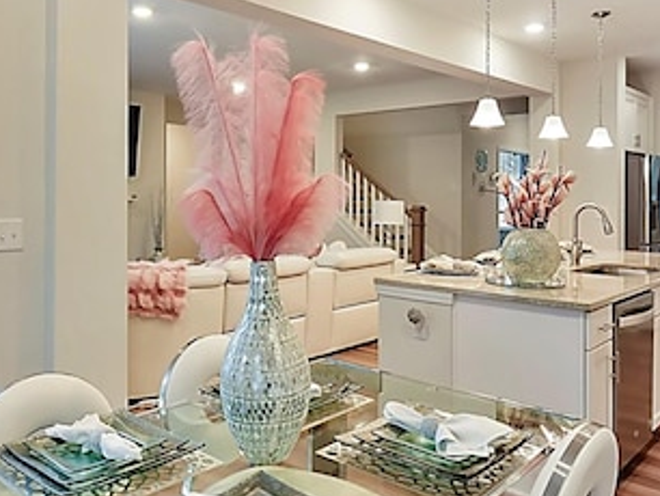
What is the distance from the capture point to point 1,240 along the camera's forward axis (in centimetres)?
243

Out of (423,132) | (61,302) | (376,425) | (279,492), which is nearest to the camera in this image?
(279,492)

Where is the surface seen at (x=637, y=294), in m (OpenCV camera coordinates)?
(1.46, 0.21, 3.17)

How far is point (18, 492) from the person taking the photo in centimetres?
139

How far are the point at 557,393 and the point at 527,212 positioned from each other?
0.90 metres

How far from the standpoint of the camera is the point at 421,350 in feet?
11.1

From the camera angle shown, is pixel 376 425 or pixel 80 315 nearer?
pixel 376 425

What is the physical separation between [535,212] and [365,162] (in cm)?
717

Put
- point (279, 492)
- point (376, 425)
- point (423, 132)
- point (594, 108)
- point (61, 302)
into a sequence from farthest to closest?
point (423, 132) → point (594, 108) → point (61, 302) → point (376, 425) → point (279, 492)

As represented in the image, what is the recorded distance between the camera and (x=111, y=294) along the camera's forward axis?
8.81ft

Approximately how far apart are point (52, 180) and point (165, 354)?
1.90m

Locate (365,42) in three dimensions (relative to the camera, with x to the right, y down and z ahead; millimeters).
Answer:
(226, -1362, 4144)

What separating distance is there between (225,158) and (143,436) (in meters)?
0.75

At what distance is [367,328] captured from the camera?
5.64 m

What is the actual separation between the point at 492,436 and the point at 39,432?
44.1 inches

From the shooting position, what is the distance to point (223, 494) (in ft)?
4.34

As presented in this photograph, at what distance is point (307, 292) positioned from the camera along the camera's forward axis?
4923mm

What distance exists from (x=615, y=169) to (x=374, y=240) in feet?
10.7

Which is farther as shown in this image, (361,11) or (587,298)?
(361,11)

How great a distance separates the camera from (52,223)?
2.49 meters

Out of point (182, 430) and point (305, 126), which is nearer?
point (305, 126)

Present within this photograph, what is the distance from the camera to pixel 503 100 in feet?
25.3

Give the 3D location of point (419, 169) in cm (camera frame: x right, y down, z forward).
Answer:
(134, -123, 981)
